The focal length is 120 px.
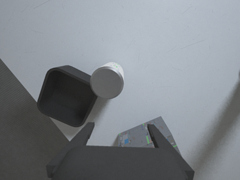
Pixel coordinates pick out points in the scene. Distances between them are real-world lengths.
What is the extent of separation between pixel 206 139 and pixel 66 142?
1366 millimetres

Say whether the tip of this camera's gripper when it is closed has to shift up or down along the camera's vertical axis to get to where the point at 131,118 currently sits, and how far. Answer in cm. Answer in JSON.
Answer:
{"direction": "down", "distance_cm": 4.7}

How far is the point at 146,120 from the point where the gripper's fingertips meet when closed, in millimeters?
253

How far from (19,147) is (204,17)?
194.0 cm

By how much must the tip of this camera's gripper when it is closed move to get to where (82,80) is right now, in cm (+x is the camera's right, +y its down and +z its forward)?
(-9.1, -6.8, 13.6)

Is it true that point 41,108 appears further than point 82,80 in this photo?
Yes

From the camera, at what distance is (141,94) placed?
363 millimetres

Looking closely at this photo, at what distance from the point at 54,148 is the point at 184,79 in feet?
5.092

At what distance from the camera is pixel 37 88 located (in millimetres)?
367

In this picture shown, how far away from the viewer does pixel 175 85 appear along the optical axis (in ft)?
1.155

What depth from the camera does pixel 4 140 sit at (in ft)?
4.476

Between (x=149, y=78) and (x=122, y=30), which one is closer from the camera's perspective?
(x=122, y=30)

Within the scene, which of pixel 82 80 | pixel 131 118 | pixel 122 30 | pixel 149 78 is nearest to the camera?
pixel 82 80

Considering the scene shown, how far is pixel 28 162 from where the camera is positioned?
57.13 inches

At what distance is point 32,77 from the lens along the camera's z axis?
357 millimetres

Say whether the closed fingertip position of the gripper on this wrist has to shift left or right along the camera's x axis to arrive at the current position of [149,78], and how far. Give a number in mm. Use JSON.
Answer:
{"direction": "right", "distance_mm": 83}

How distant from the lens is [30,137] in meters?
1.344

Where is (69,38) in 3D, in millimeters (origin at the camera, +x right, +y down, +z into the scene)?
(-135, -139, 323)

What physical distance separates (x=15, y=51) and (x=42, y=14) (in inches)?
5.01

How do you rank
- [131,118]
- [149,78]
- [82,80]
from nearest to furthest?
[82,80], [149,78], [131,118]

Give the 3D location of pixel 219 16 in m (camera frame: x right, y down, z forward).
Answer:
(0.247, -0.181, 0.299)

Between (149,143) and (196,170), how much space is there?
0.959 feet

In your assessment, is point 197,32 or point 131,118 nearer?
point 197,32

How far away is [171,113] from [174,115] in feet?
0.037

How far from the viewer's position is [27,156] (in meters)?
1.423

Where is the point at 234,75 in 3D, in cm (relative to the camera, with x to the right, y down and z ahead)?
(32.0, -4.1, 33.9)

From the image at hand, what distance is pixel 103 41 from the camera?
1.060ft
